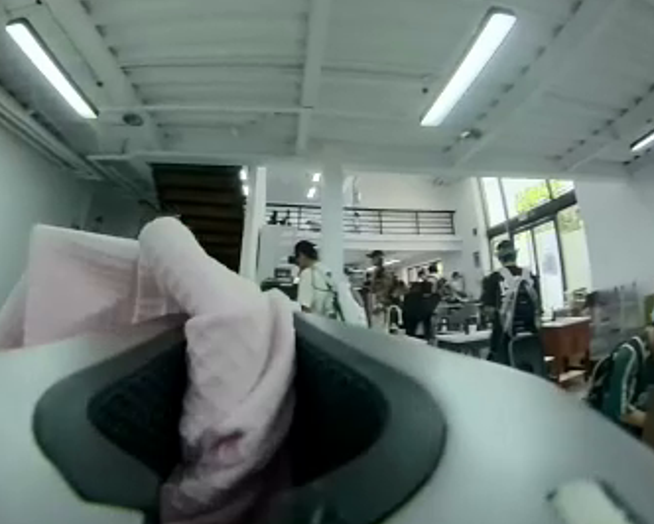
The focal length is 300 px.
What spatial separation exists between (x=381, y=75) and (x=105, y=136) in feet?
10.15

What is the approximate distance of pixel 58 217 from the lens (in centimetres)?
290.2

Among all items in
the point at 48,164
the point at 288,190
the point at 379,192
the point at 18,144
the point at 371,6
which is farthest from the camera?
the point at 379,192

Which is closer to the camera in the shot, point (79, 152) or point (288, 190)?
point (79, 152)

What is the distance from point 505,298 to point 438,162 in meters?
1.67

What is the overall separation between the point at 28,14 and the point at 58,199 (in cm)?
264.4

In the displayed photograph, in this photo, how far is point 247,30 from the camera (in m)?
1.51

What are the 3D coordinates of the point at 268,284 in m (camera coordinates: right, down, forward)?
(-0.609, 0.255, 3.227)

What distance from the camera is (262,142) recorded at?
2976 millimetres

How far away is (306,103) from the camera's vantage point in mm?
2148

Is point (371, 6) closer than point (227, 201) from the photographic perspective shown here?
Yes

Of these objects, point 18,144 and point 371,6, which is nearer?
point 371,6

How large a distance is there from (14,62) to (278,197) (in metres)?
4.17

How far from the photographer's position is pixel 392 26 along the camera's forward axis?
158.4 cm

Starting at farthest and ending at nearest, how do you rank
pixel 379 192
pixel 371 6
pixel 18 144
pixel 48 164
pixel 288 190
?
pixel 379 192
pixel 288 190
pixel 48 164
pixel 18 144
pixel 371 6

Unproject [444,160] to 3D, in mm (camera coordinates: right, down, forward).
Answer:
(1433, -1120, 3424)

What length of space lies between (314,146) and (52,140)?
2.98 metres

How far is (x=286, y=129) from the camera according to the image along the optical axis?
9.264ft

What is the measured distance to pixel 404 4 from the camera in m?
1.41

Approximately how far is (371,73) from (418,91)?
510 mm

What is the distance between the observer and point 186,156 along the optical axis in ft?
9.34

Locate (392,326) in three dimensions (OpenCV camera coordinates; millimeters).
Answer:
(660, 645, 3159)

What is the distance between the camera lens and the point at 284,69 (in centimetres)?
194.6
